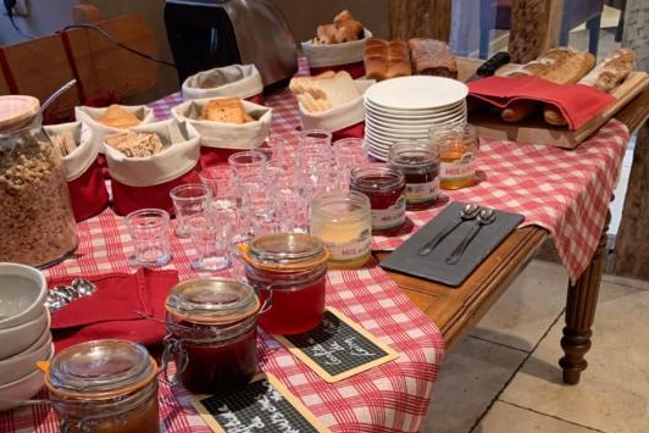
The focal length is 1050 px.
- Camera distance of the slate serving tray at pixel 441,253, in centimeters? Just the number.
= 164.9
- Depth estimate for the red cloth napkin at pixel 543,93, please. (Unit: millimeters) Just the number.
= 2081
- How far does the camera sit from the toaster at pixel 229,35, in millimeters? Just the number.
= 2239
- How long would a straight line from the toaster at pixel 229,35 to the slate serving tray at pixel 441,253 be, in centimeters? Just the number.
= 86.0
